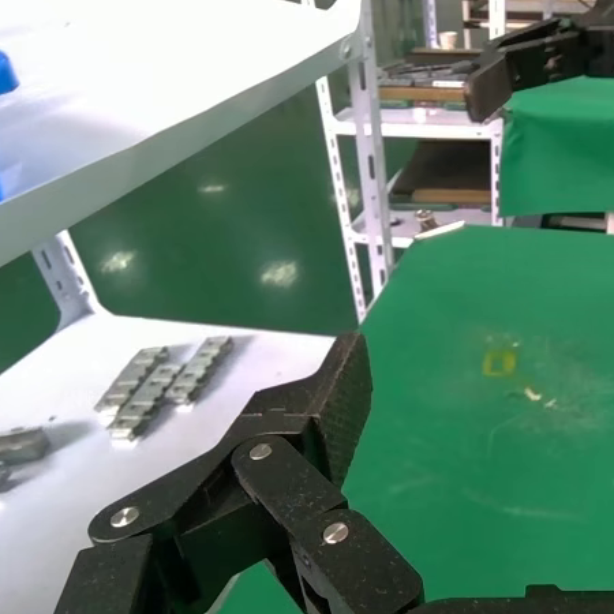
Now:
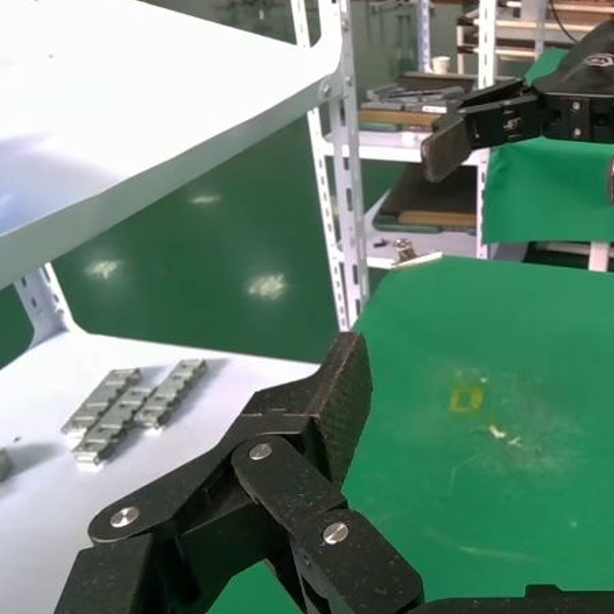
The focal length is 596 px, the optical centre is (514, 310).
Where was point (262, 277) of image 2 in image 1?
[277, 262]
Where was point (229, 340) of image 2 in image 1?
[253, 318]
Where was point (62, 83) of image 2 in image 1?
[81, 49]
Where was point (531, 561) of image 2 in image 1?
[574, 521]
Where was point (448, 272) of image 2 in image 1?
[472, 240]
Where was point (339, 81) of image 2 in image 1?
[359, 41]
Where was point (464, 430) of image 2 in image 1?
[499, 393]
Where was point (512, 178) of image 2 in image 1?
[527, 148]
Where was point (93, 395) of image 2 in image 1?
[123, 373]
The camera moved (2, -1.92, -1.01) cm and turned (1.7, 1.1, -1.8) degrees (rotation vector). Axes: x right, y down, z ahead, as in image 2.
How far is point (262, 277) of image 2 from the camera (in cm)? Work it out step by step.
Same point in image 1: (277, 262)
Lens distortion: small
Without the rotation = (277, 262) rotated by (-1.7, -1.1, 1.8) degrees = (266, 272)
Disparity in y = 272 − 277 = -5 px, too small to triangulate
Estimated depth ≈ 215.1 cm
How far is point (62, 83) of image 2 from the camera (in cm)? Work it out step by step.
Same point in image 1: (81, 49)
Lens distortion: too large to triangulate
Estimated depth ≈ 44.9 cm
